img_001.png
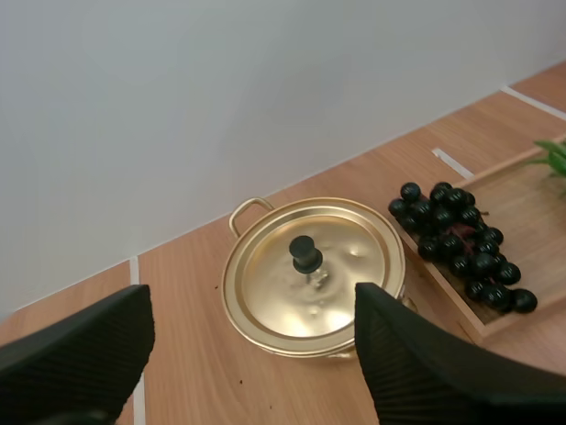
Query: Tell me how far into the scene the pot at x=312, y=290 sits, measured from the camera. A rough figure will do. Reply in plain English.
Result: Roughly 29 cm from the viewpoint.
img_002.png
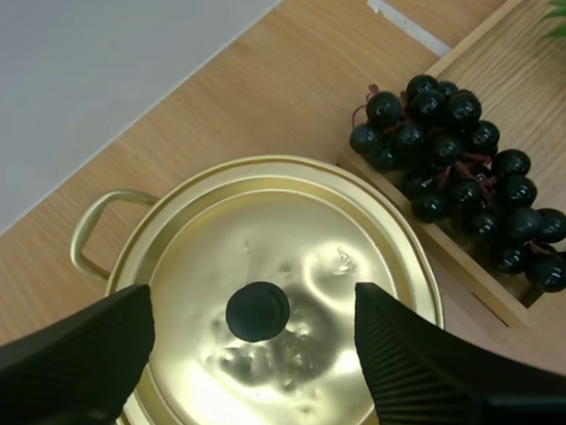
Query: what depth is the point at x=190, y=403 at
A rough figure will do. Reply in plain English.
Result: Depth: 17 cm.
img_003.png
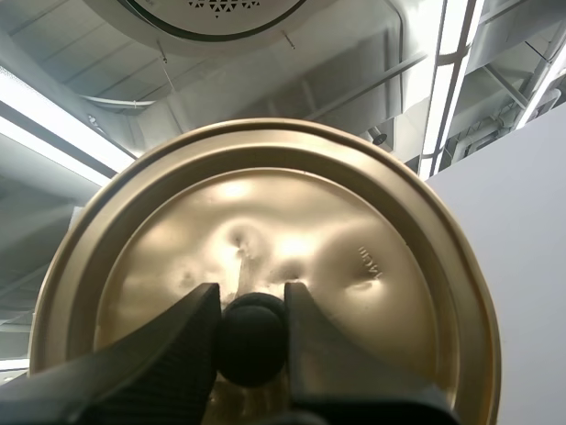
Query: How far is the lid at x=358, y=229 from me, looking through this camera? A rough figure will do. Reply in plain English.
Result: Roughly 14 cm.
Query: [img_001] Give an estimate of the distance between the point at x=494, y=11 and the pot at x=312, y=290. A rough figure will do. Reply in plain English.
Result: It's about 48 cm.
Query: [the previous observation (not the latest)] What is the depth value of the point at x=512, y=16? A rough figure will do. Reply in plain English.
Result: It's 27 cm away.
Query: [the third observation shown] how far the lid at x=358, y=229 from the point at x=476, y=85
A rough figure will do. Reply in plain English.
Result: Straight line: 273 cm.
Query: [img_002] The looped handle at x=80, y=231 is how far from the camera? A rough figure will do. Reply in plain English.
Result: It's 19 cm away.
